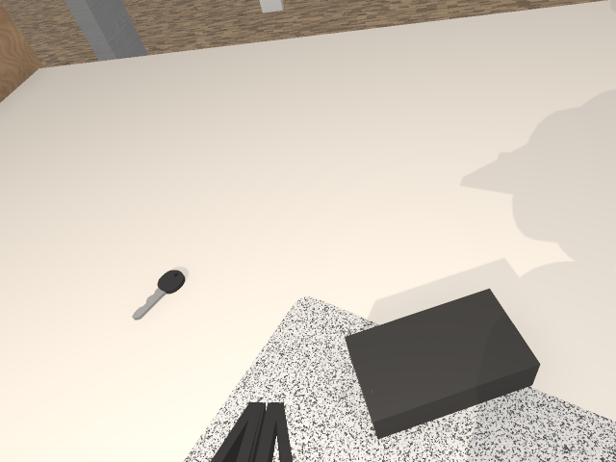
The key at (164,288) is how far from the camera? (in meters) Its depth is about 0.368 m.
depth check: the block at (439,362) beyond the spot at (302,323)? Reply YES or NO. NO
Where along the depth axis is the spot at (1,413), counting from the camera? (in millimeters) The depth is 324 mm.
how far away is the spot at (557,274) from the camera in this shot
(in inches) I'd say 12.0 in.
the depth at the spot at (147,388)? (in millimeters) Around 312 mm.
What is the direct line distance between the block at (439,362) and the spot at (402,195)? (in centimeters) They're about 17.5 cm apart.
